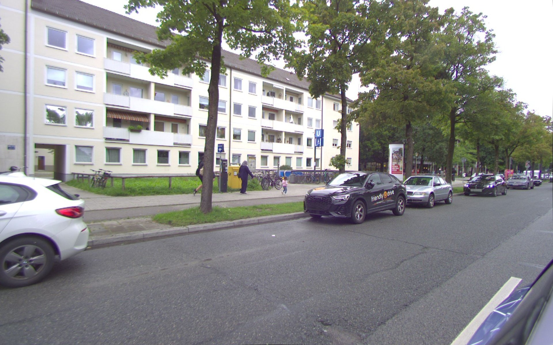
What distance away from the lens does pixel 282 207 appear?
418 inches

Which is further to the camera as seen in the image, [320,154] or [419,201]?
[320,154]

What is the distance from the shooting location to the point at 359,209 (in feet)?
27.8

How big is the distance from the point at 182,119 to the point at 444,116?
25.0 metres

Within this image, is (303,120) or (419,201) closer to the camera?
(419,201)

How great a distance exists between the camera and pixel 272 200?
12.6m

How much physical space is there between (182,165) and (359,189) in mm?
24123

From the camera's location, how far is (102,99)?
971 inches

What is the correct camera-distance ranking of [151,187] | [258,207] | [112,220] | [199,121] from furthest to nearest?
[199,121] > [151,187] > [258,207] > [112,220]

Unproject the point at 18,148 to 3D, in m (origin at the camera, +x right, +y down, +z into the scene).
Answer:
(-18.78, -1.49, 21.09)

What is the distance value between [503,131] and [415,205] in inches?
558

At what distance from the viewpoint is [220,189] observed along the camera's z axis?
47.8ft

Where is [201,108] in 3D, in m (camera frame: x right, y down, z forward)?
(-7.75, -6.39, 31.00)

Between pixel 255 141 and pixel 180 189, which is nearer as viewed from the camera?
pixel 180 189

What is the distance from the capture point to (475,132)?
88.2 ft

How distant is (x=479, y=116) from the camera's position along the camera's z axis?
2177cm

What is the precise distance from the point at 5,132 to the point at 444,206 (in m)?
28.4

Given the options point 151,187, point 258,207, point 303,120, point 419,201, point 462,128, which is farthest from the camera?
point 303,120

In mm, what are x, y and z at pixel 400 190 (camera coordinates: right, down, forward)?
(4510, 734, 10089)

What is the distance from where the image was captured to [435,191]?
12.8 metres

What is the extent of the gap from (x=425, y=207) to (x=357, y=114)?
8575 millimetres

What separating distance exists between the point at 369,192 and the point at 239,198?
5717mm

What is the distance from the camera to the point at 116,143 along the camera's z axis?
25439 mm
